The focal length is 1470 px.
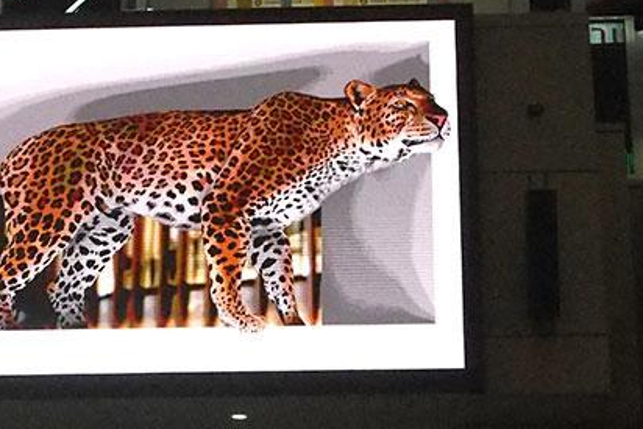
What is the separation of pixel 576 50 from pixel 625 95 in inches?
63.7

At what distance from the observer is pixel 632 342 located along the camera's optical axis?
10.0m

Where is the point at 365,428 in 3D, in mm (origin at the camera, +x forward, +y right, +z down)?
(9983, 300, 1440)

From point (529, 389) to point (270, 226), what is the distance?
6.29 feet

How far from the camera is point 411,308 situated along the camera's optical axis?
29.7ft

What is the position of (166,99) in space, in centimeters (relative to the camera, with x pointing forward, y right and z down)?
(974, -103, -77)

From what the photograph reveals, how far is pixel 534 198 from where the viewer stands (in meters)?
9.18

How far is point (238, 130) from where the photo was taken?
9651mm

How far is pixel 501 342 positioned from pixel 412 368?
591 mm

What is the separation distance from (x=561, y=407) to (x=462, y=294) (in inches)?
42.0

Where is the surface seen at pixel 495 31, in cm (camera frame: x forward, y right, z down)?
(977, 116, -121)

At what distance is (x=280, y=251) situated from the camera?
9291 mm

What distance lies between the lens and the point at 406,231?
30.4 feet

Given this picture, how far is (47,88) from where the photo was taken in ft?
32.3

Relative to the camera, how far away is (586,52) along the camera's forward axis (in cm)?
960

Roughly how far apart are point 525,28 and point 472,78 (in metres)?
0.58

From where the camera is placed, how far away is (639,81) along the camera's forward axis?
11109 mm

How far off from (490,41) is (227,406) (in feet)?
9.67
